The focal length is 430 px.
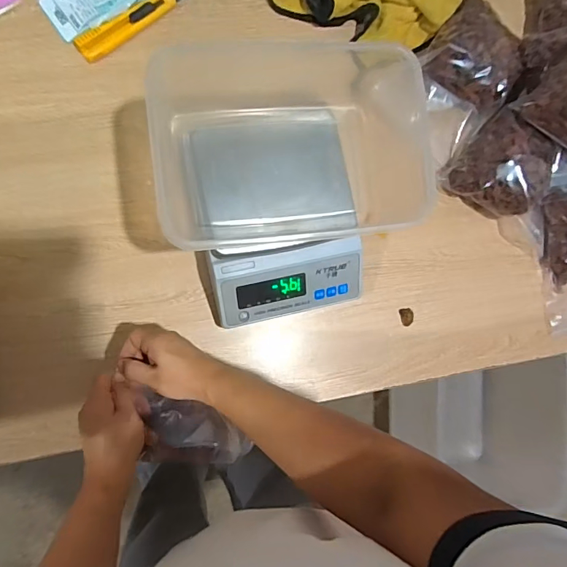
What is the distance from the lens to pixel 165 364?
0.422 meters

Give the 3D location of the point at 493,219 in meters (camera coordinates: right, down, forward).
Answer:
(0.290, -0.087, 0.645)

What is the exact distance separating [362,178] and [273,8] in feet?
0.876

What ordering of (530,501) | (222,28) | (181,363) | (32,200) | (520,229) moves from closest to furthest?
1. (181,363)
2. (32,200)
3. (222,28)
4. (520,229)
5. (530,501)

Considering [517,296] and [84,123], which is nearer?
[84,123]

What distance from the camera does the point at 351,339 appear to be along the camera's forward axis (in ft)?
1.948

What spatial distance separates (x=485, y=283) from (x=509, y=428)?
0.787m

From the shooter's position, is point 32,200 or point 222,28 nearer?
point 32,200

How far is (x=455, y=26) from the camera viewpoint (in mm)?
600

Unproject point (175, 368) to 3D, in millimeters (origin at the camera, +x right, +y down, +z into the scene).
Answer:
(-109, 86, 422)

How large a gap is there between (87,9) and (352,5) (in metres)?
0.336

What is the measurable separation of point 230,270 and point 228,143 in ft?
0.463

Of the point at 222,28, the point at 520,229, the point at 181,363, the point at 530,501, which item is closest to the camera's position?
the point at 181,363

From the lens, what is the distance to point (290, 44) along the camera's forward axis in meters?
0.591

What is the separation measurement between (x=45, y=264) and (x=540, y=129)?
635 millimetres

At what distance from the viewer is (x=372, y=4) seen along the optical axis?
0.582m

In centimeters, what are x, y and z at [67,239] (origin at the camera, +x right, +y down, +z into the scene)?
(-26.6, -5.3, 51.2)

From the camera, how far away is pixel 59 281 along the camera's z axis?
50.4 centimetres

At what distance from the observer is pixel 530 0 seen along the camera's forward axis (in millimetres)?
667

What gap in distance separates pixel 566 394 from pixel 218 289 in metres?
0.969

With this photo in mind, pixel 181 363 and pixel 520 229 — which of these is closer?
pixel 181 363

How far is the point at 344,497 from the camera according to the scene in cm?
31.4

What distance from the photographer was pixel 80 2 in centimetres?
51.9
